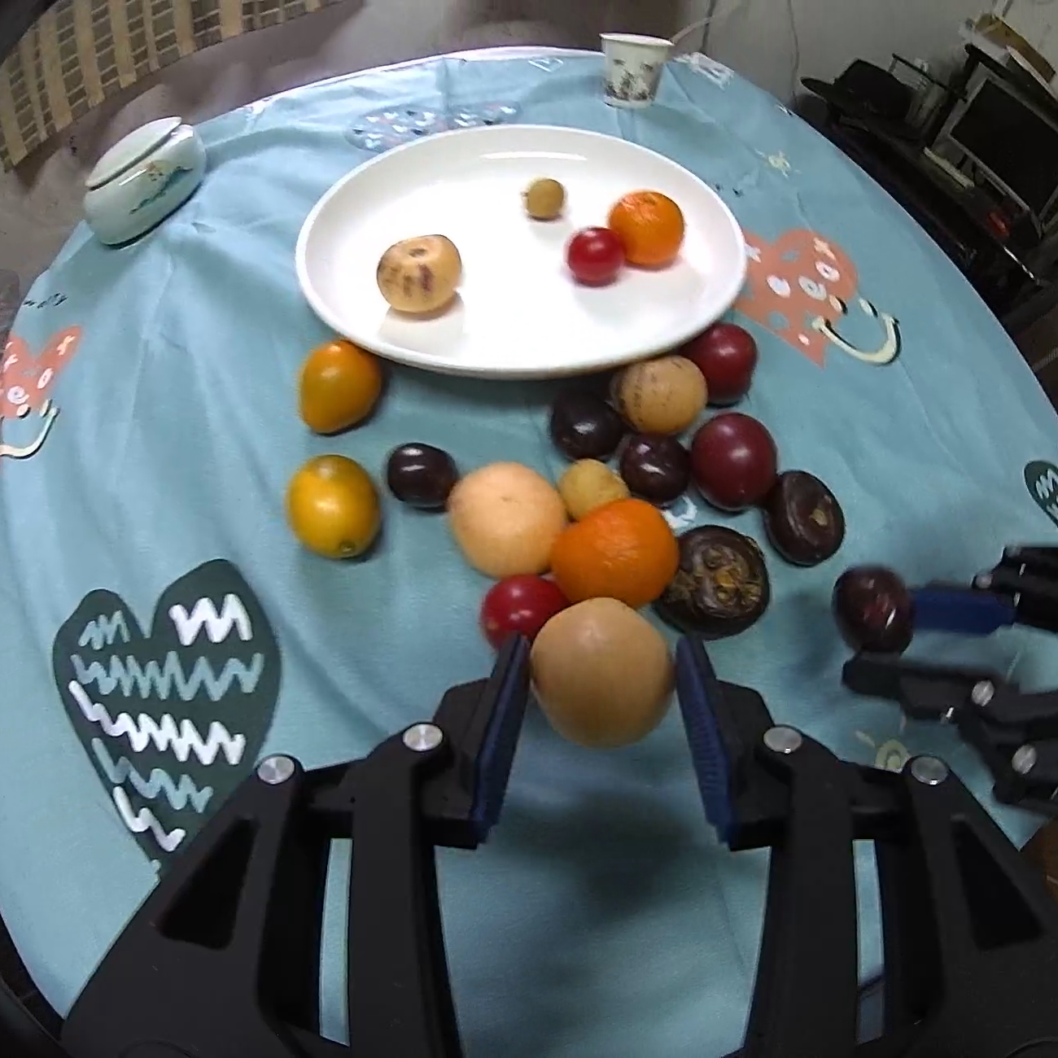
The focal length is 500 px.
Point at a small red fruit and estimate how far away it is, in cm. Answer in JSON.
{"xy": [517, 604], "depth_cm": 16.5}
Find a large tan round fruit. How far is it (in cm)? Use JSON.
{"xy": [602, 666], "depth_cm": 11.2}
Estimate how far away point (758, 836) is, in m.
0.06
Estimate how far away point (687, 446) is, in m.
0.23
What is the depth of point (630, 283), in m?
0.26
